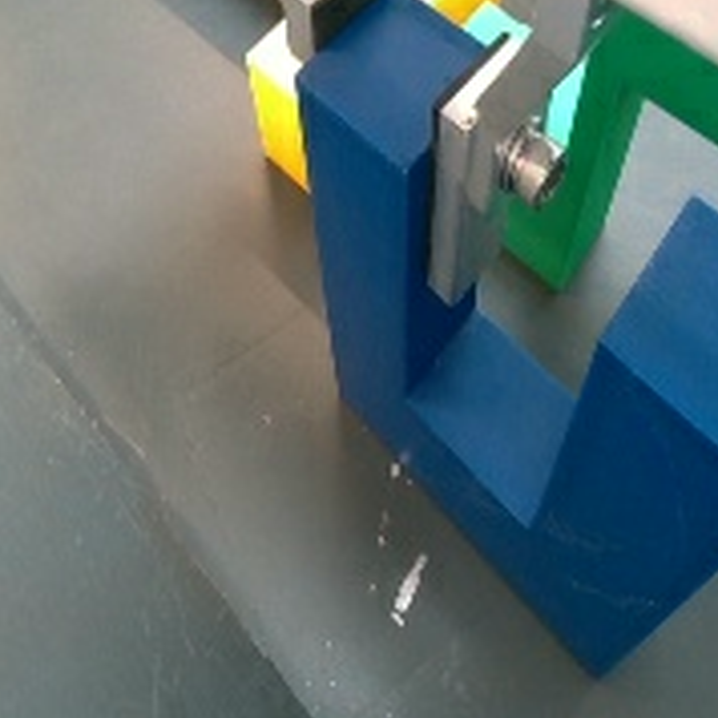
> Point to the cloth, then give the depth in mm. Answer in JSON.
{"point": null, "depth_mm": null}
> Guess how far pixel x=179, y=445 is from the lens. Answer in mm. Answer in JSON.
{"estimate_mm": 205}
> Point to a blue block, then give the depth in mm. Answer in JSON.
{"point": [530, 365], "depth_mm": 171}
